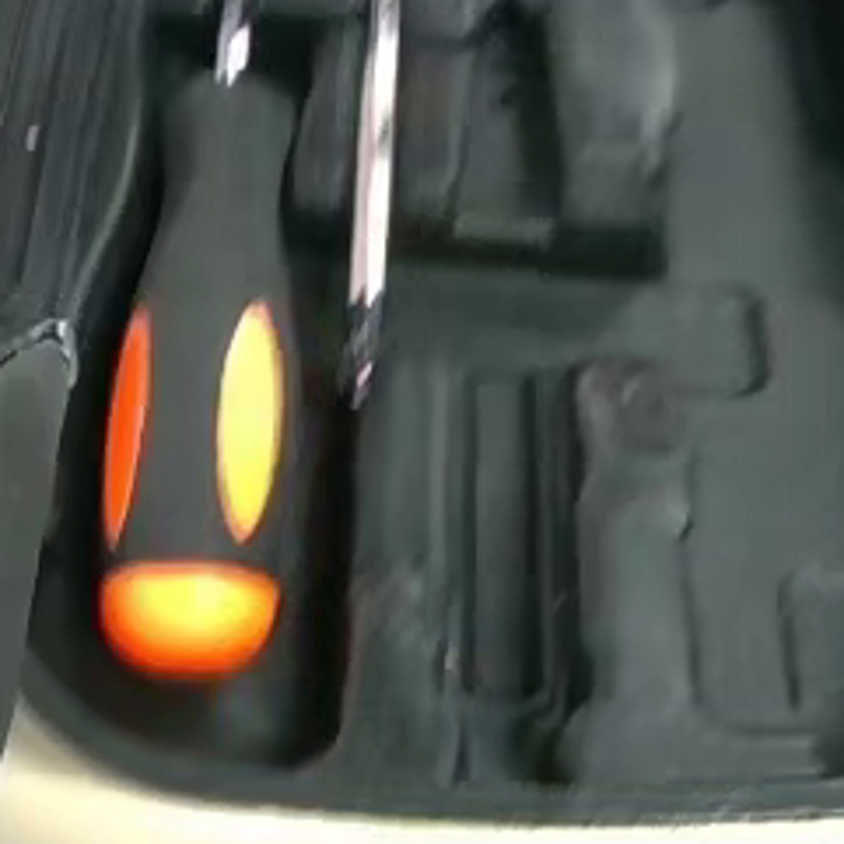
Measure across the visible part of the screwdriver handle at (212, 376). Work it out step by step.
True size ≈ 2.3 cm
Opposite edges: (117, 376), (299, 376)
Apparent size = 299 - 117 = 182 px
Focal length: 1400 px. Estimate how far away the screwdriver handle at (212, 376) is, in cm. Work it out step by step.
Depth = focal length · true size / apparent size = 1400 · 2.3 / 182 = 17.7 cm
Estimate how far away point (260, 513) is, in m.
0.168
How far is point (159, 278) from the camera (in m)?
0.182
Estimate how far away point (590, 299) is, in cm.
20.7
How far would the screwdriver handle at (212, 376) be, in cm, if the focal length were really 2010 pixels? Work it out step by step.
Depth = focal length · true size / apparent size = 2010 · 2.3 / 182 = 25.4 cm
